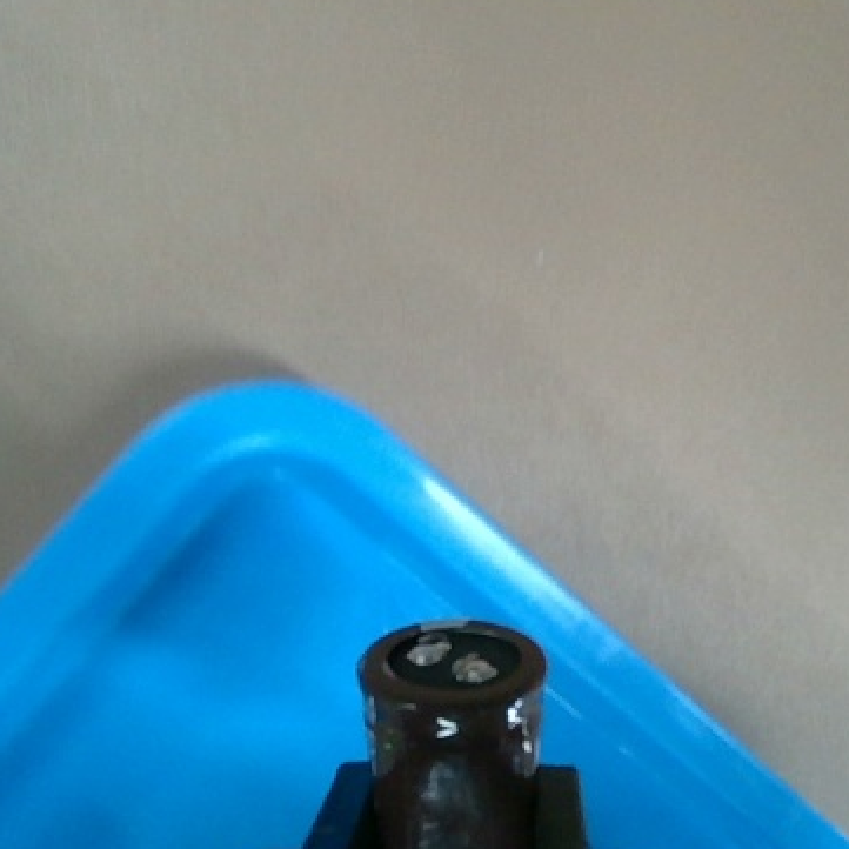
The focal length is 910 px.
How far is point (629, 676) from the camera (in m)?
0.226
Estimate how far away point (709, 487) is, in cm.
25.9
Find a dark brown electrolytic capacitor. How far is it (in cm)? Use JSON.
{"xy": [450, 685], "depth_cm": 13.8}
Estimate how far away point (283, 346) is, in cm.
22.0
